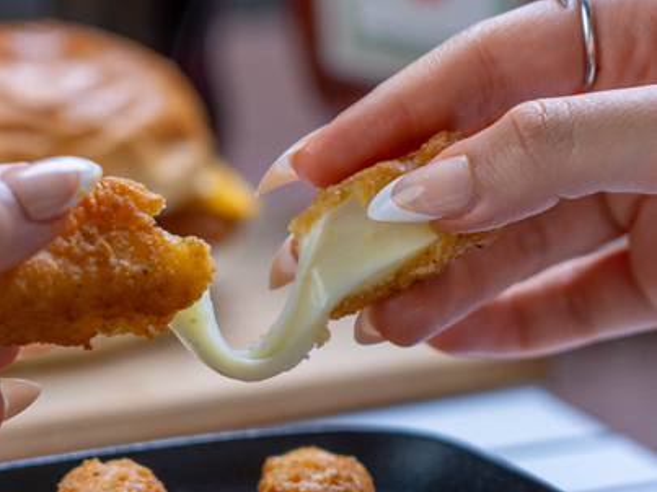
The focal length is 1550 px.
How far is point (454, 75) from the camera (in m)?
0.274
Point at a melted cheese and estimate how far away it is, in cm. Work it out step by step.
Pixel: (313, 292)
Opposite edges: (206, 364), (427, 224)
Size in the image = √((427 − 206)² + (364 − 224)²) = 262 px
Physical size ≈ 4.4 cm
Depth = focal length × physical size ÷ size in the image = 1550 × 4.4 ÷ 262 = 26.0 cm
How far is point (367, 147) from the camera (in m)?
0.275
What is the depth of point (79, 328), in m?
0.241
